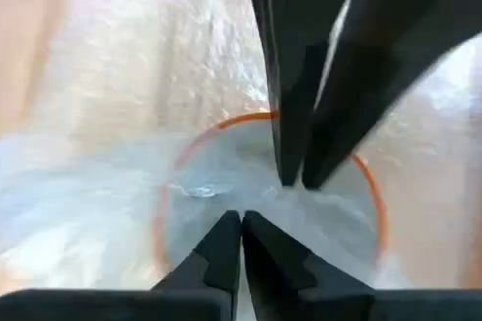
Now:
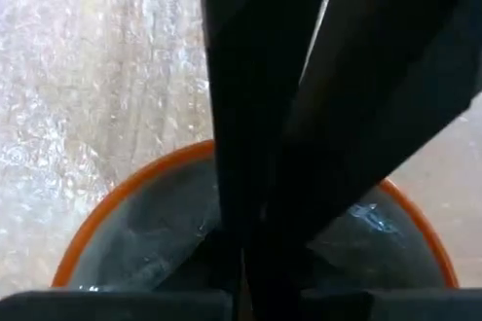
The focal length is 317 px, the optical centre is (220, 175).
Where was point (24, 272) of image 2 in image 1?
[127, 222]
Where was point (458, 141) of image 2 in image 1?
[397, 146]
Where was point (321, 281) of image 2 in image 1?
on the gripper
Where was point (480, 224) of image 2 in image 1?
[413, 199]
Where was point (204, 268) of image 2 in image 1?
on the gripper
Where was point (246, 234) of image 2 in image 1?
on the gripper
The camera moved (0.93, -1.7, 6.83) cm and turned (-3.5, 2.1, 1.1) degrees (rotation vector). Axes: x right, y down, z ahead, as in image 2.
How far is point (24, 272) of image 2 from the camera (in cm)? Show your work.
Match in image 1: (127, 222)
Lens distortion: small
Corrected for the turn = (127, 222) rotated by (3.5, -2.1, -1.1) degrees = (116, 205)
Disparity in x = 116 - 24 = 92 px
Pixels from centre = 116 - 220 = -104 px
Depth = (focal length * move right - pixels from centre * move ahead) / disparity = (317 * 0.93 - (-104) * 6.83) / 92 = (294.81 - (-710.32)) / 92 = 1005.13 / 92 = 10.9 cm
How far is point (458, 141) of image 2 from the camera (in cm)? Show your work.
Match in image 1: (397, 146)
Lens distortion: small
Corrected for the turn = (397, 146) rotated by (3.5, -2.1, -1.1) degrees = (383, 124)
Disparity in x = 383 - 458 = -75 px
Pixels from centre = 383 - 220 = 163 px
Depth = (focal length * move right - pixels from centre * move ahead) / disparity = (317 * 0.93 - 163 * 6.83) / (-75) = (294.81 - 1113.29) / (-75) = -818.48 / (-75) = 10.9 cm
